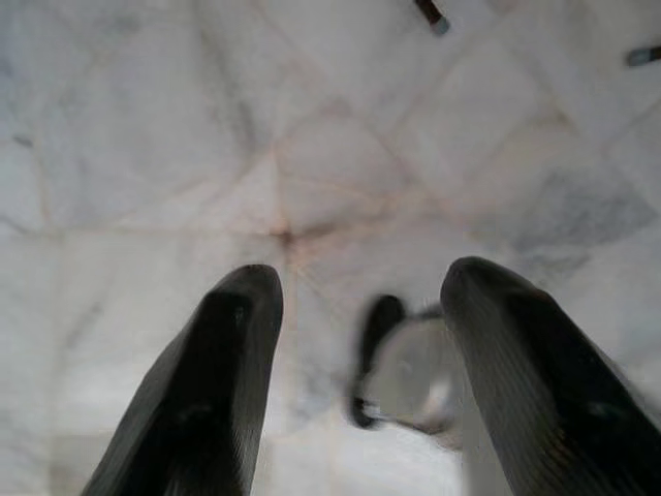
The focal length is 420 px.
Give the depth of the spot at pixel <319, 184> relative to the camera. 66.5 cm
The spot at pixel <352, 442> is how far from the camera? 63.2 cm
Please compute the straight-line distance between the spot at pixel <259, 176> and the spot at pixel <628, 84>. 72.9 cm
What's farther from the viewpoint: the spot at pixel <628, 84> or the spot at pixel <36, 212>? the spot at pixel <628, 84>
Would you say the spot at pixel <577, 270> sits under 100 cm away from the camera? yes
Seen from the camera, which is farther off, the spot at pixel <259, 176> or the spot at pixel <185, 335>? the spot at pixel <259, 176>
